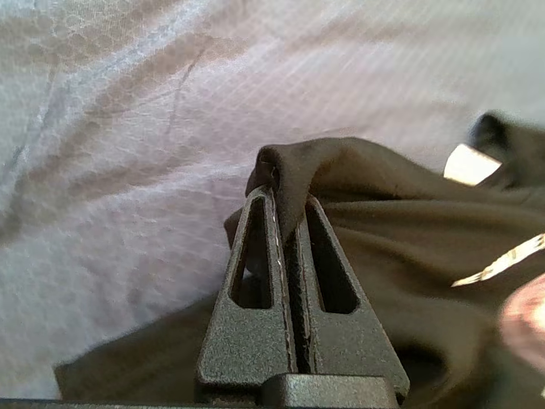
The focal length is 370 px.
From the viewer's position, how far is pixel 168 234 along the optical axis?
0.156 metres

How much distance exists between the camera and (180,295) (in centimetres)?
15.0

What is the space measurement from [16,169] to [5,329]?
62mm

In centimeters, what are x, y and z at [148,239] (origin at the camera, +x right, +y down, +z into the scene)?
(-5.2, 1.5, 15.2)

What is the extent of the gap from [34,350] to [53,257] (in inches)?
1.35

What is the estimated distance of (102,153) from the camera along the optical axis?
0.514 feet

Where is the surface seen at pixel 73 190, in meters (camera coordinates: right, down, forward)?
(-0.083, -0.006, 0.149)

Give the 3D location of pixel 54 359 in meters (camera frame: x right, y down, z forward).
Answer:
(-0.079, 0.056, 0.127)

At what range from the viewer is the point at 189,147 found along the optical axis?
0.563 feet

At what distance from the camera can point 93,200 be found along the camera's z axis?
0.493 feet

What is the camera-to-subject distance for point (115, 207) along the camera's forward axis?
152 mm

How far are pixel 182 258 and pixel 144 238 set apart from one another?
0.059ft

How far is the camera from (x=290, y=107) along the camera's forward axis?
199 mm

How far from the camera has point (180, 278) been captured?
15.2cm

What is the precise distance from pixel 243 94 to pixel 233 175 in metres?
0.046

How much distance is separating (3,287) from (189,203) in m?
0.078

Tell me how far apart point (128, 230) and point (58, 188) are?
0.111ft

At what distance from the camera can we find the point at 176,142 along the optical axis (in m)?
0.170
